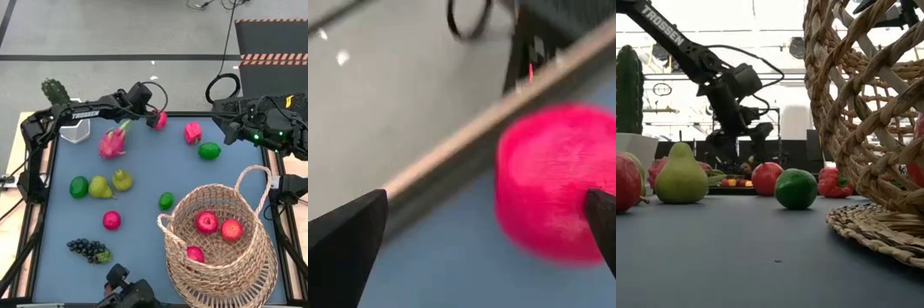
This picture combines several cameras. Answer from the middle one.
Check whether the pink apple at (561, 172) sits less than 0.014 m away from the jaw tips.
no
